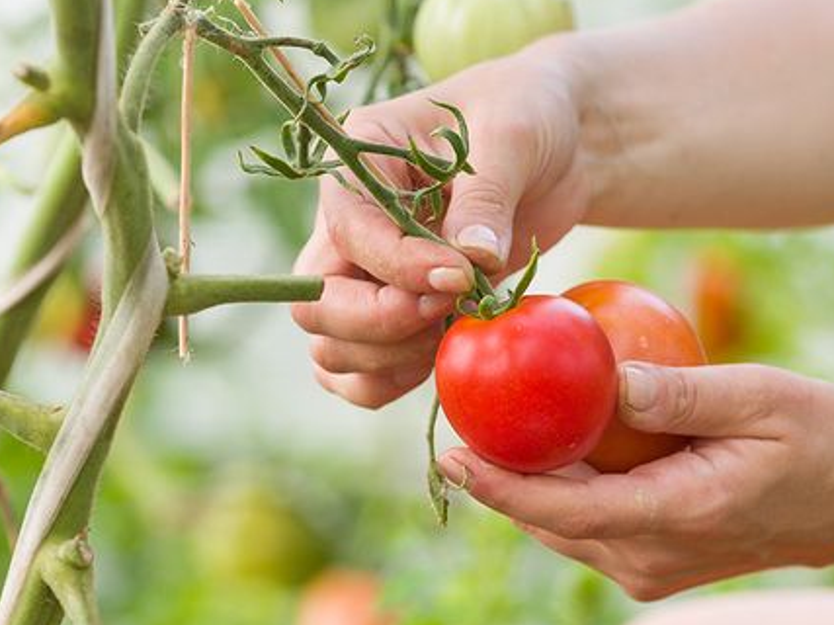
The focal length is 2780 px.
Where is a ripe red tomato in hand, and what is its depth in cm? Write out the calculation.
Pixel: (645, 344)
Opposite edges: (635, 284), (641, 463)
Apparent size = sqrt((641 - 635)^2 + (463 - 284)^2) = 179 px
True size ≈ 6.4 cm
Depth = focal length * true size / apparent size = 2780 * 6.4 / 179 = 99.4 cm
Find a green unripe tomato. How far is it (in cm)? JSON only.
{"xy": [485, 18], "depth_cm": 107.4}
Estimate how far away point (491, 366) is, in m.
0.92
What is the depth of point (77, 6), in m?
0.84
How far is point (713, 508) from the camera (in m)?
0.97
